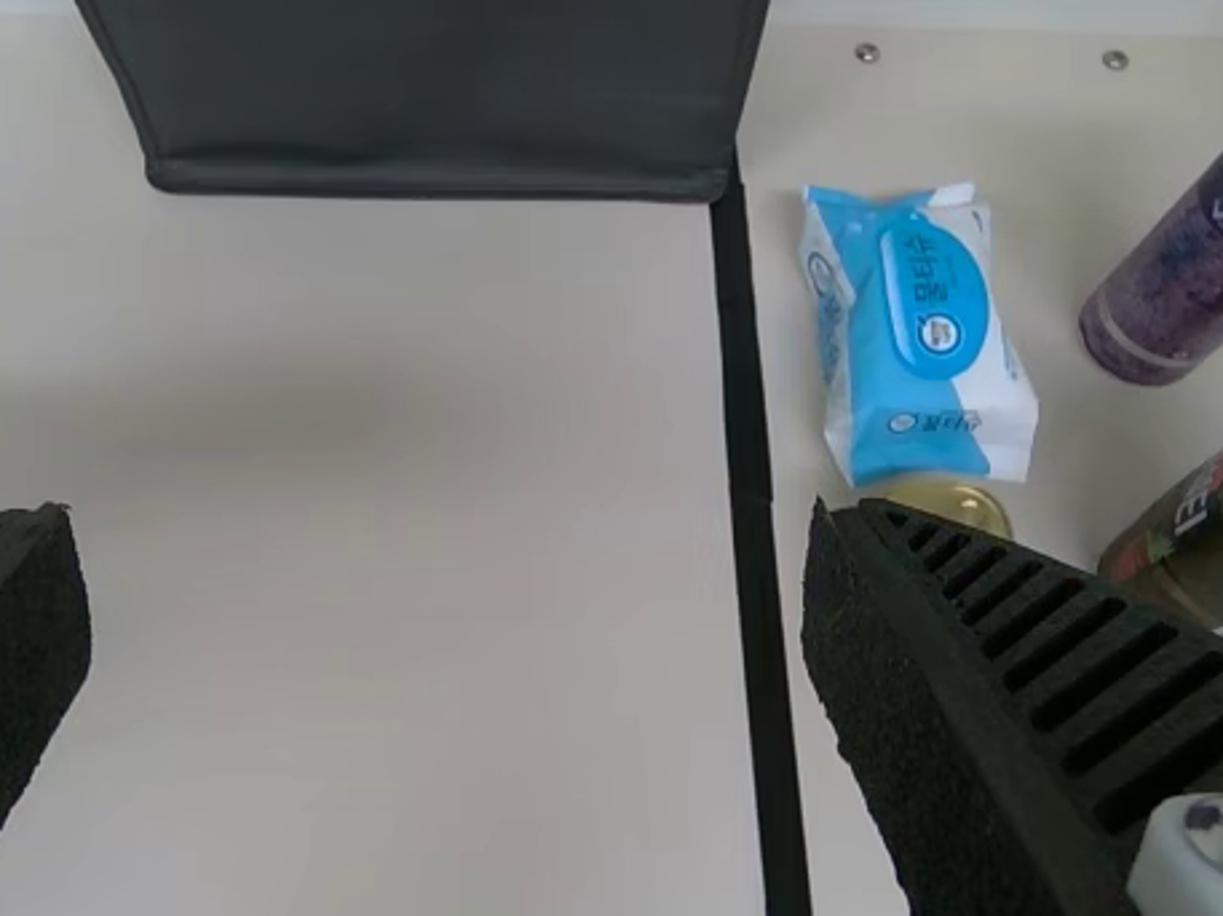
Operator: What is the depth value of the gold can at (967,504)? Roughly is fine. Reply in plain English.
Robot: Approximately 43 cm.
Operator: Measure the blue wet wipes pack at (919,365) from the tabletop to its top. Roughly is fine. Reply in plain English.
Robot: It stands 6 cm high.
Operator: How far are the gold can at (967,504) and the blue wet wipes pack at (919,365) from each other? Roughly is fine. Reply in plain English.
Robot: Just about 6 cm.
